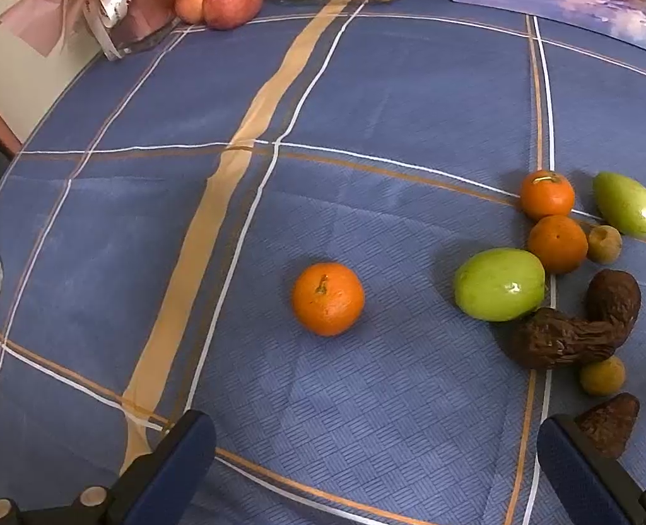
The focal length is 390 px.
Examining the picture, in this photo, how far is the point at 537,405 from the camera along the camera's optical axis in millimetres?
169

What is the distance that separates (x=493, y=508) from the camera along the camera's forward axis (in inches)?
5.90

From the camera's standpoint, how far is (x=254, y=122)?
0.30 m

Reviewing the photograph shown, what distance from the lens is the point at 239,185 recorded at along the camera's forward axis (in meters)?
0.27

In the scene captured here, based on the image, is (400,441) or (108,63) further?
(108,63)

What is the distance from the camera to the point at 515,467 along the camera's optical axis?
15.7 cm

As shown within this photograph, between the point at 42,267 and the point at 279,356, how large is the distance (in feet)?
0.84

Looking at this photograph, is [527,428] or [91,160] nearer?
[527,428]

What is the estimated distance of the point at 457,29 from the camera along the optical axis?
32.4cm

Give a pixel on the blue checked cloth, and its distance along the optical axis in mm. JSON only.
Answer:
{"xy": [367, 455], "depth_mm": 177}

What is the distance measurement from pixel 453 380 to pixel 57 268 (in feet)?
1.06

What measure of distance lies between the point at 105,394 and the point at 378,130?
26.6 cm

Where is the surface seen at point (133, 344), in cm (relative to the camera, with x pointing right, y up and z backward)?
(-12.8, -5.1, -23.3)

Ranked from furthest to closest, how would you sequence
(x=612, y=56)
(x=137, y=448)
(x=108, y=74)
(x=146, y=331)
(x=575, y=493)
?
(x=108, y=74)
(x=612, y=56)
(x=146, y=331)
(x=137, y=448)
(x=575, y=493)

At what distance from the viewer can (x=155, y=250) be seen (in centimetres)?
26.3

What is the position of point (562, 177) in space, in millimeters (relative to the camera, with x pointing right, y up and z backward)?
(144, 56, -200)

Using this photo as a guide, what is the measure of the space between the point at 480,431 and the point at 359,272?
11.1 cm

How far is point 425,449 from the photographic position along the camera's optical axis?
0.565 ft
